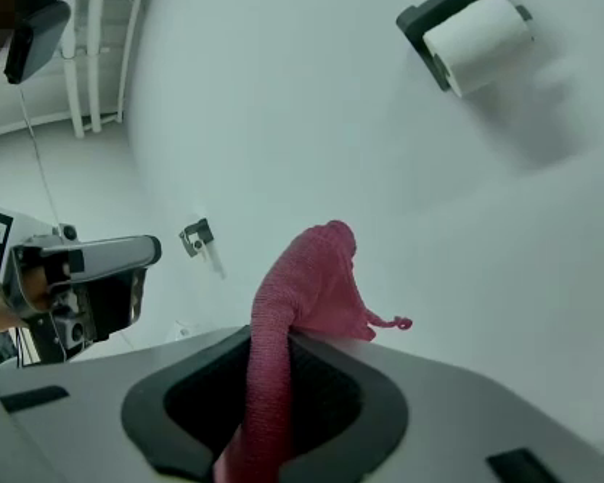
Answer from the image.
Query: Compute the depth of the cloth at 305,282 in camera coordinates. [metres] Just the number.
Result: 0.114
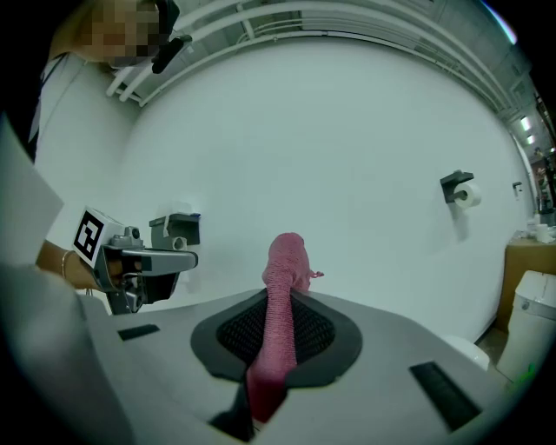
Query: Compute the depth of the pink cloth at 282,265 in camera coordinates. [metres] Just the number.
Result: 0.108
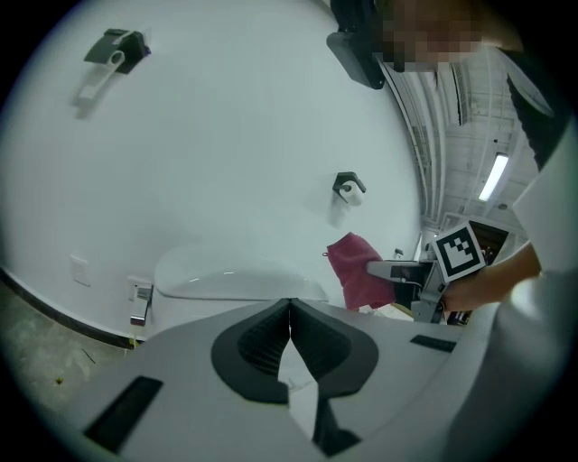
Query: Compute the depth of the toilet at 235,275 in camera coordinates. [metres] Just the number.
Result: 0.188
